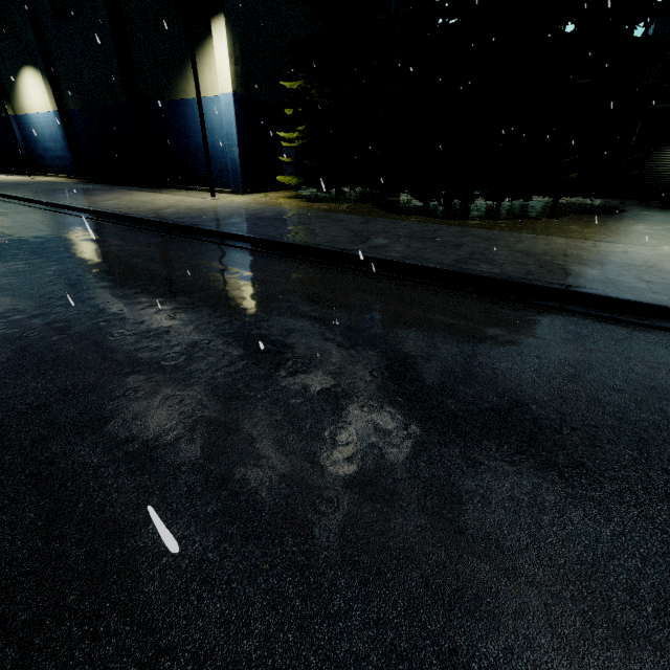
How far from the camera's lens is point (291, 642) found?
185 centimetres

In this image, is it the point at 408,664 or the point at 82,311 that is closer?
the point at 408,664

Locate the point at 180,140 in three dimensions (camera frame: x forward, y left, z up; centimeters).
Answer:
(2245, 1035, 1302)

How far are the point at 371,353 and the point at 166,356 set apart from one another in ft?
8.92

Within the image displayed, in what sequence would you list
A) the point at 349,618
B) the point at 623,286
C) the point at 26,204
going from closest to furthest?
1. the point at 349,618
2. the point at 623,286
3. the point at 26,204

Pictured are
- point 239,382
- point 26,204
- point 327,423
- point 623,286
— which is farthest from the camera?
point 26,204

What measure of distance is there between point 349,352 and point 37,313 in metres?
5.23

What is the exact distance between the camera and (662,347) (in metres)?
4.85

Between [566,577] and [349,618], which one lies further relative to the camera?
[566,577]

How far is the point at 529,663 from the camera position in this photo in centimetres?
179

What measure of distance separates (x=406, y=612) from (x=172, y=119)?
27944mm

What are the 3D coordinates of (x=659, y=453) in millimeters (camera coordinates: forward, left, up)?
(3082, -2981, -1093)

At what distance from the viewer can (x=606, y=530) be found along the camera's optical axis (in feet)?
8.00

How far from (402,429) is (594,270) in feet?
22.0

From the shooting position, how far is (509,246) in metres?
9.09

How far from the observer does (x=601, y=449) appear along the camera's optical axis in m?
3.12

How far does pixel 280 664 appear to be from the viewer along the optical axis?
1771 millimetres

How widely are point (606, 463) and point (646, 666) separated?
1.54m

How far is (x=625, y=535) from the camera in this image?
7.89 ft

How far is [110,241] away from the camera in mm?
10055

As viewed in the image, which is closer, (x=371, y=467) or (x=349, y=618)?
(x=349, y=618)

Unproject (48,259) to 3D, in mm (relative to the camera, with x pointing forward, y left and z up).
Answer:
(8312, 7105, 1883)

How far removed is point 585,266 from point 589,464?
20.5 feet
